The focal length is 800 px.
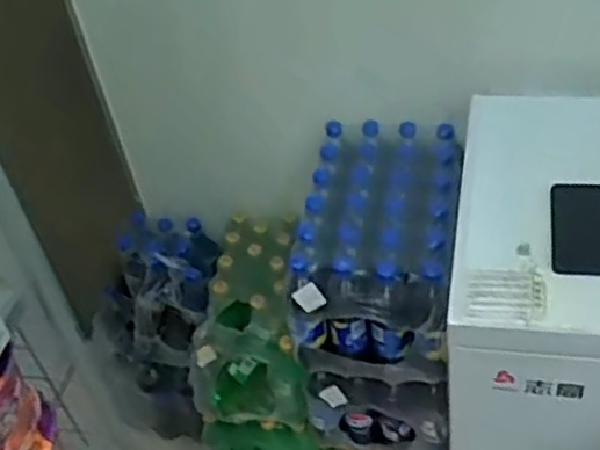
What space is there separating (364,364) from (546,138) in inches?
18.35

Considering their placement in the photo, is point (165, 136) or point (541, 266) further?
point (165, 136)

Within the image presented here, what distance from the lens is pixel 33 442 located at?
0.736 m

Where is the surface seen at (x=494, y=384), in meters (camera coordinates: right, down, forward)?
(0.270, 0.221, 1.098)

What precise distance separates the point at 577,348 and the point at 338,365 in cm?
46.0

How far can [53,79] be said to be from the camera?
5.171 ft

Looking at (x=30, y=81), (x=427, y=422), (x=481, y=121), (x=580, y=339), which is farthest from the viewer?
(x=30, y=81)

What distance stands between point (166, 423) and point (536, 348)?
0.996 m

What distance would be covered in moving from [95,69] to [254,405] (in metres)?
0.737

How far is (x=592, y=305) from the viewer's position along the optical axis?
999 mm

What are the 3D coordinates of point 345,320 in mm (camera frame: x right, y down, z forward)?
(72, 152, 1266)

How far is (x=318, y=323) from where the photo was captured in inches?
50.41

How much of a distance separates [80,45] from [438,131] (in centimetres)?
68.5

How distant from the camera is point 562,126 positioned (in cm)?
122.2

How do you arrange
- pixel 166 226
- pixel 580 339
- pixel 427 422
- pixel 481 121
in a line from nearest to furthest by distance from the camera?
pixel 580 339, pixel 481 121, pixel 427 422, pixel 166 226

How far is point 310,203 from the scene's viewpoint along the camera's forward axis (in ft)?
4.515

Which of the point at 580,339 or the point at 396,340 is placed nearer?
the point at 580,339

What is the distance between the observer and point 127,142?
1672 mm

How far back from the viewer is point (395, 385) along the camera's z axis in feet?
4.432

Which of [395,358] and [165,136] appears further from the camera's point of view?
[165,136]

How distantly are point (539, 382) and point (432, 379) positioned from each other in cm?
26.1

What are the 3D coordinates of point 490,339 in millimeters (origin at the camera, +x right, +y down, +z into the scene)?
(246, 148, 1027)

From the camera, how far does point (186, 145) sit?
5.792 feet
